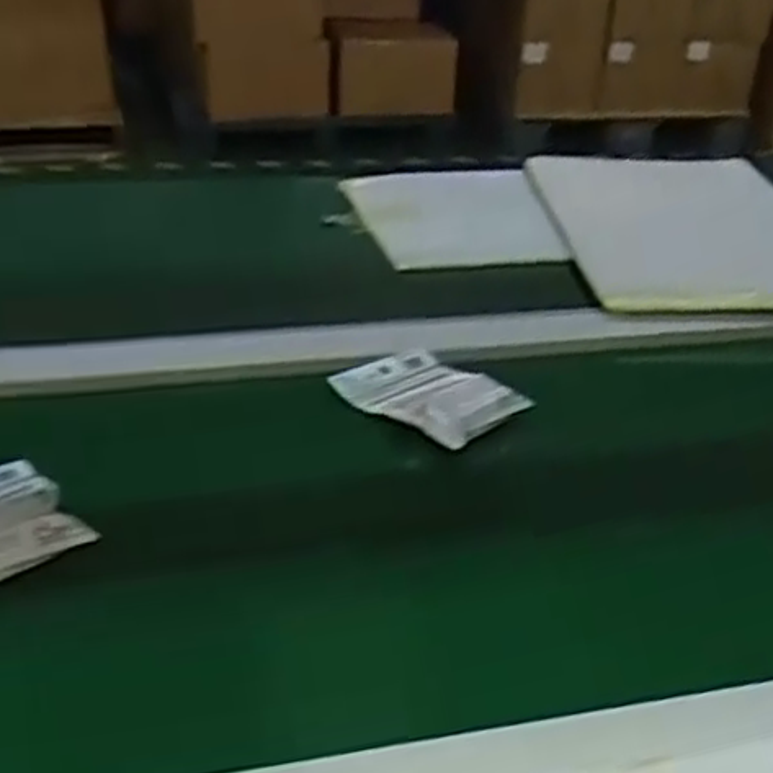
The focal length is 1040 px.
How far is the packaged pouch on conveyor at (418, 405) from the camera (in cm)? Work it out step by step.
Endpoints: (327, 379), (533, 405)
True size ≈ 15.8 cm
Size in the image = sqrt((533 - 327)^2 + (405 - 379)^2) = 208 px
Depth = focal length * true size / size in the image = 1040 * 15.8 / 208 = 79.0 cm
